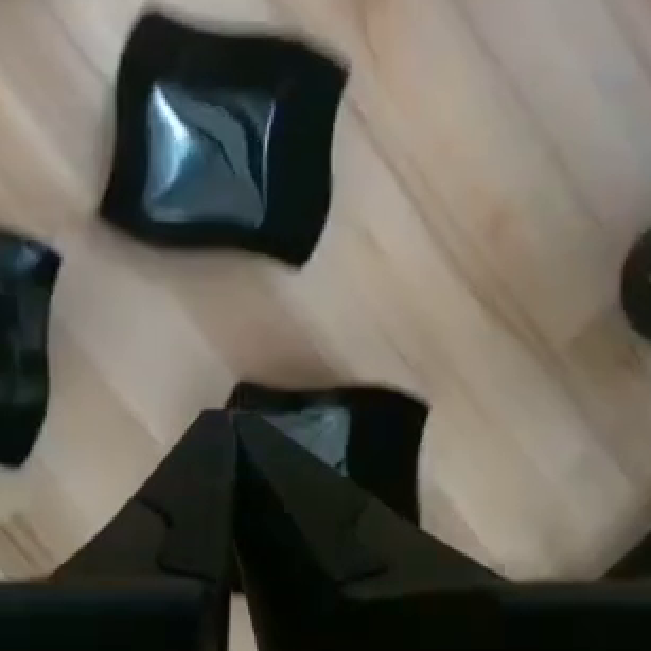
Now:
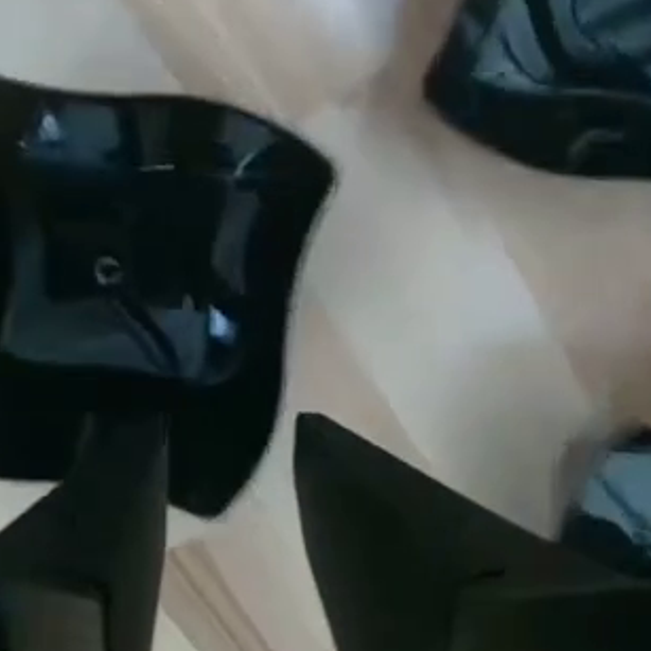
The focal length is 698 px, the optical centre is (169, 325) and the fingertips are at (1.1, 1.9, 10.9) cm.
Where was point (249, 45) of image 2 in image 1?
[15, 197]
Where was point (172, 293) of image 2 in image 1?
out of view
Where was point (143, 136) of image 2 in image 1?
out of view
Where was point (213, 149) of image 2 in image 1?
[6, 261]
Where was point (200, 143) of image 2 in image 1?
out of view
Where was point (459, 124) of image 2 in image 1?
[133, 233]
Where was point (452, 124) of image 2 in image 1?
[129, 233]
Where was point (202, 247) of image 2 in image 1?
[6, 318]
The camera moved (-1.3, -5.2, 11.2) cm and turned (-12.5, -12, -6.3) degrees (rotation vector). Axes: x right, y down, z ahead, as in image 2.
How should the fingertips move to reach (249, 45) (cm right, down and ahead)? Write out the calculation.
Same point in image 1: (15, 197)
Lens distortion: small
Corrected for the turn = (15, 197) rotated by (12.5, 12, 6.3) degrees = (183, 26)
Disparity in x = 183 - 249 = -66 px
Pixels from centre = 183 - 169 = 14 px
Depth = (focal length * move right - pixels from centre * move ahead) / disparity = (698 * (-1.3) - 14 * 11.2) / (-66) = (-907.4 - 156.8) / (-66) = -1064.2 / (-66) = 16.1 cm
Right of the camera = (x - centre x) * depth / focal length = (249 - 169) * 16.1 / 698 = 1.8 cm
Down from the camera = (y - centre y) * depth / focal length = (45 - 325) * 16.1 / 698 = -6.5 cm
Offset = (right, down, depth) - fingertips = (1.8, -6.5, 16.1) - (1.1, 1.9, 10.9) = (0.7, -8.4, 5.2) cm
If I closed now, would that point be between the fingertips? no
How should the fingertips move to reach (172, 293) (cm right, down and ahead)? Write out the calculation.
Same point in image 1: out of view, so can't triangulate
Depth by eye ≈ 15.1 cm
Right of the camera = (x - centre x) * depth / focal length = (172 - 169) * 15.1 / 698 = 0.1 cm
Down from the camera = (y - centre y) * depth / focal length = (293 - 325) * 15.1 / 698 = -0.7 cm
Offset = (right, down, depth) - fingertips = (0.1, -0.7, 15.1) - (1.1, 1.9, 10.9) = (-1.0, -2.6, 4.2) cm
If I closed now, would that point be between the fingertips? no
